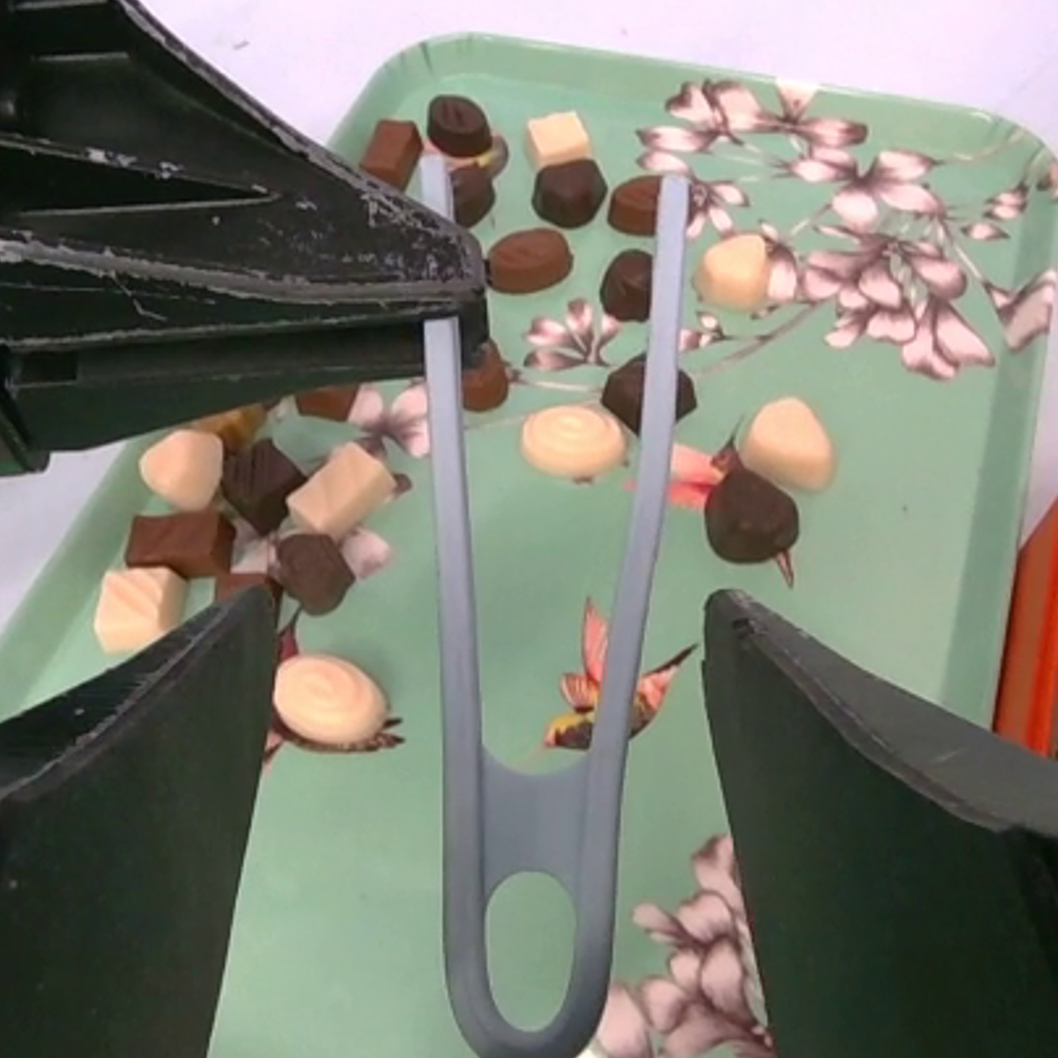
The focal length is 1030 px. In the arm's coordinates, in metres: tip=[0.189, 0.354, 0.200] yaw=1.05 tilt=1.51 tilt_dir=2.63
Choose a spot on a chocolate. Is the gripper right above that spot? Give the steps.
Chocolate: at (572, 189)
Going straight down, the gripper lands at: (568, 911)
Error right in the image ≈ 0.017 m
Error up in the image ≈ 0.283 m
Image right, in the arm's axes = (cos(yaw), sin(yaw)) = (cos(1.05), sin(1.05)) = (0.498, 0.867)
Image up, in the arm's axes = (-sin(yaw), cos(yaw)) = (-0.867, 0.498)
Move = error right · image right + error up · image up = 0.017 · (0.498, 0.867) + 0.283 · (-0.867, 0.498) = (-0.237, 0.156) m
Target = tip + move = (0.189, 0.354) + (-0.237, 0.156) = (-0.048, 0.510) m
Length of the move = √((-0.237)² + 0.156²) = 0.284 m
Lined up (within 0.02 m)? 0.284 ≥ 0.02, so no
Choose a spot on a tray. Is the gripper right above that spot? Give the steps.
Tray: at (910, 216)
Going straight down, the gripper lands at: (568, 911)
Error right in the image ≈ 0.155 m
Error up in the image ≈ 0.268 m
Image right, in the arm's axes = (cos(yaw), sin(yaw)) = (cos(1.05), sin(1.05)) = (0.498, 0.867)
Image up, in the arm's axes = (-sin(yaw), cos(yaw)) = (-0.867, 0.498)
Move = error right · image right + error up · image up = 0.155 · (0.498, 0.867) + 0.268 · (-0.867, 0.498) = (-0.155, 0.268) m
Target = tip + move = (0.189, 0.354) + (-0.155, 0.268) = (0.034, 0.622) m
Length of the move = √((-0.155)² + 0.268²) = 0.310 m
Lined up (within 0.02 m)? 0.310 ≥ 0.02, so no
